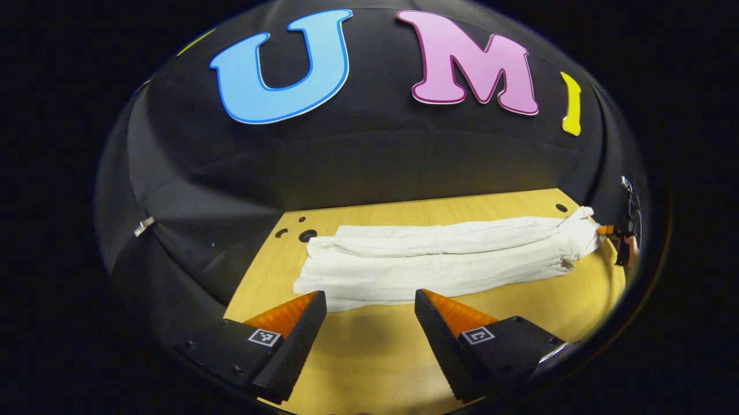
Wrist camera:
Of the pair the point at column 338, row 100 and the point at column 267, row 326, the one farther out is the point at column 338, row 100.
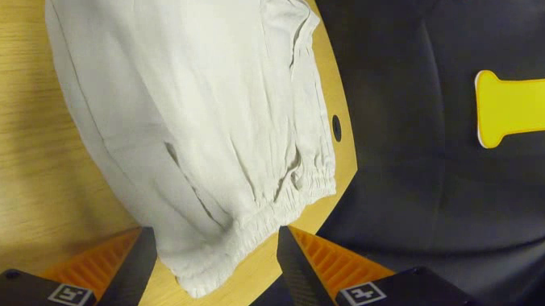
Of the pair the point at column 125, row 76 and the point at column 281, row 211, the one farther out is the point at column 281, row 211.
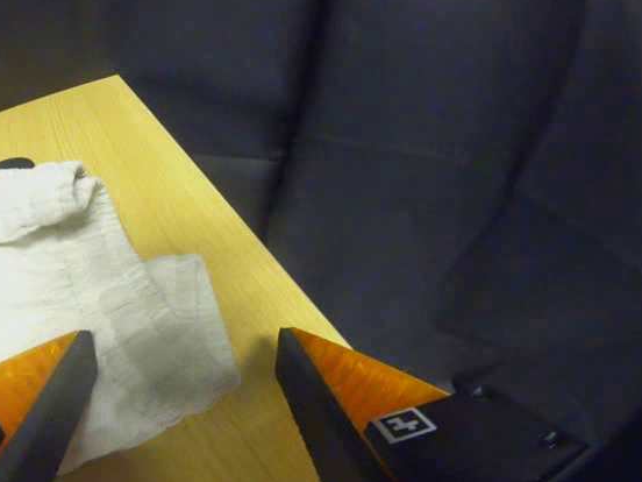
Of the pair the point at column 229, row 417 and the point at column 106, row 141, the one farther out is the point at column 106, row 141.
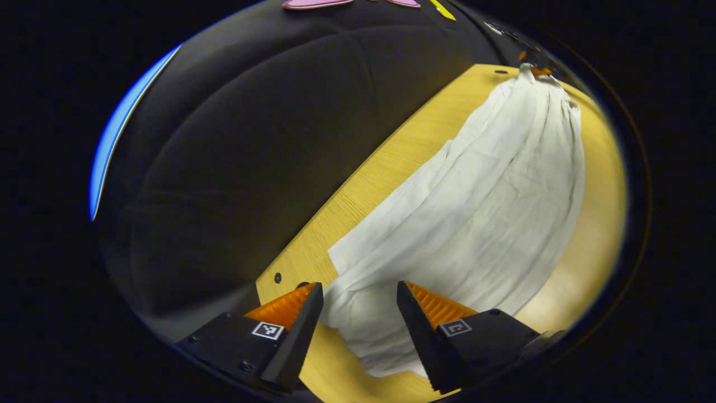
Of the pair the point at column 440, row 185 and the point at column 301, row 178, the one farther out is the point at column 301, row 178.
